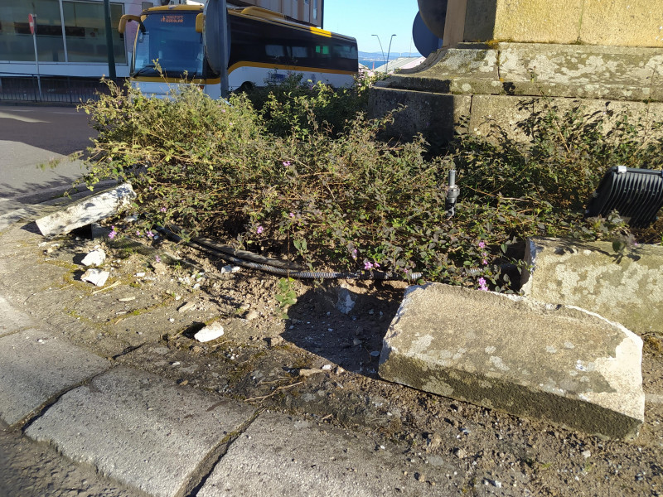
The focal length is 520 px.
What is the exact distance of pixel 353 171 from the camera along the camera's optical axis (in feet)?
12.2

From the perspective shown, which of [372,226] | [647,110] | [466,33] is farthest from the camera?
[466,33]

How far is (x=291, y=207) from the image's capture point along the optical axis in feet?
11.2

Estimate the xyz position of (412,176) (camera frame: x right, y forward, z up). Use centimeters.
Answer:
(58, 371, 51)

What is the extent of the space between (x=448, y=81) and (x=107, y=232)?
9.98ft

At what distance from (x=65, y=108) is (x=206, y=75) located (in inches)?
342

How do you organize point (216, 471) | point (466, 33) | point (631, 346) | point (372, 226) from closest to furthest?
point (216, 471) → point (631, 346) → point (372, 226) → point (466, 33)

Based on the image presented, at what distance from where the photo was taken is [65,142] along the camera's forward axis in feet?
33.9

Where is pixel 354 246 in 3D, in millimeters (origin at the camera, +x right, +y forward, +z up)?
(138, 3158, 13)

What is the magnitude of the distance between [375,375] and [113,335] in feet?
4.83

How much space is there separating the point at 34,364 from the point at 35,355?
9 centimetres

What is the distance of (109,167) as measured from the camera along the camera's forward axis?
397 centimetres

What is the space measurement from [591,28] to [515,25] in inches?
24.1

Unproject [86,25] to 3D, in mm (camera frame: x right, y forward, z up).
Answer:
(-11488, 24281, 10478)

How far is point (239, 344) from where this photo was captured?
9.23 ft

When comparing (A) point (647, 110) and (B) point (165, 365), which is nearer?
(B) point (165, 365)

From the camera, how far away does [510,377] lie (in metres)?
2.16

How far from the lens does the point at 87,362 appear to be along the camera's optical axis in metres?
2.59

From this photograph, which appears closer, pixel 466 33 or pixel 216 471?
pixel 216 471

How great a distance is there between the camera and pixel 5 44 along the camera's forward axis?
77.0 feet

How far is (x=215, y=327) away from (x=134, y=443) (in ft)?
3.04

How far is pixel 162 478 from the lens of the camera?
188cm

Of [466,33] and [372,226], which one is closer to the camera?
[372,226]
